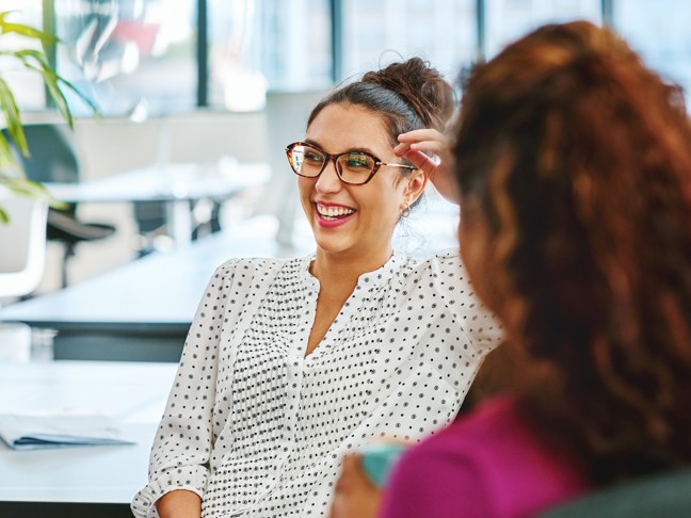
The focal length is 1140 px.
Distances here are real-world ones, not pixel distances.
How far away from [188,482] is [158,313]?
1.33 metres

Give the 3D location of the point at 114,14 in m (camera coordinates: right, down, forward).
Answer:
(-1.77, -1.88, 8.75)

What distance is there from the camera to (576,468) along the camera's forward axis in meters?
0.74

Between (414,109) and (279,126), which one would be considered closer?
(414,109)

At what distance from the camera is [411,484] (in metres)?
0.73

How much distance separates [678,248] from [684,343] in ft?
0.20

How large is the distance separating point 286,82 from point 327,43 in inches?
19.1

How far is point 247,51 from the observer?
9188mm

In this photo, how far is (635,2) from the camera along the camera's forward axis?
891cm

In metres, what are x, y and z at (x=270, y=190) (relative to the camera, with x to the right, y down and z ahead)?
(-0.28, -0.26, 4.31)

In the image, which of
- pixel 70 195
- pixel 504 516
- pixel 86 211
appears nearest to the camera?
pixel 504 516

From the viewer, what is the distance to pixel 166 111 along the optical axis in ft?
28.9

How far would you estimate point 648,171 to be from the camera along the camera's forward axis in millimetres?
730

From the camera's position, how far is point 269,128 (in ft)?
13.6

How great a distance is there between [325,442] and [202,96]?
7567 mm

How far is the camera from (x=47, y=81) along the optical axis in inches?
112

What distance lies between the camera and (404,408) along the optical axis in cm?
164

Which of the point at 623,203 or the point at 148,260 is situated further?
the point at 148,260

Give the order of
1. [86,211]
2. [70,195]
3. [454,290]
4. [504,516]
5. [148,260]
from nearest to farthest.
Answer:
[504,516], [454,290], [148,260], [70,195], [86,211]

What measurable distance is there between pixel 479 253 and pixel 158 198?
5212 millimetres

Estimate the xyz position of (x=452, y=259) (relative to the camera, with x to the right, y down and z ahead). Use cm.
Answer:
(16, 0, 171)

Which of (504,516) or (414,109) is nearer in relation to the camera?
(504,516)

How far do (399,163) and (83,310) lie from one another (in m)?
1.48
